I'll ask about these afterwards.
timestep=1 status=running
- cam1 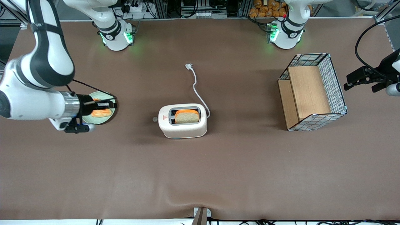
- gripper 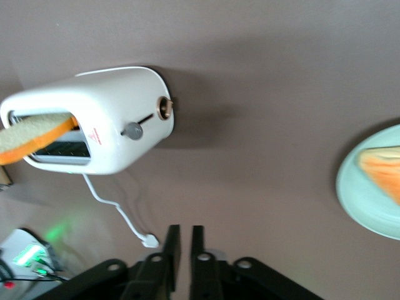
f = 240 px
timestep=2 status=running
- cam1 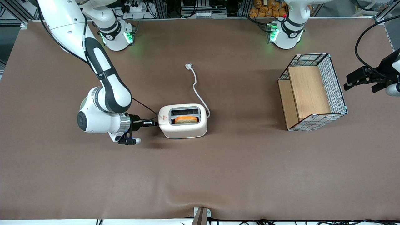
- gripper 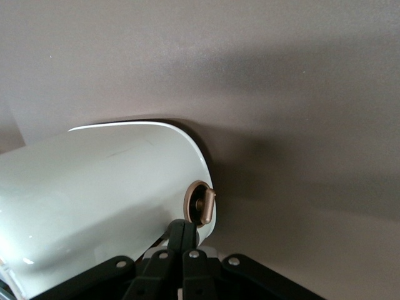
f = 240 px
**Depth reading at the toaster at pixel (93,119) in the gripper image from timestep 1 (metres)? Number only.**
0.295

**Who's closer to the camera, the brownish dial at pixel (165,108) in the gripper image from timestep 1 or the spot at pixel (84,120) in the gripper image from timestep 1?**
spot at pixel (84,120) in the gripper image from timestep 1

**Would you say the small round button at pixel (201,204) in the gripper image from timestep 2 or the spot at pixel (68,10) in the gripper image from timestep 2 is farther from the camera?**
spot at pixel (68,10) in the gripper image from timestep 2

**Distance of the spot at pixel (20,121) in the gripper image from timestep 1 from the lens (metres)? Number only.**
0.367

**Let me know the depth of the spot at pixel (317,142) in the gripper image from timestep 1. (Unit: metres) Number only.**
0.371

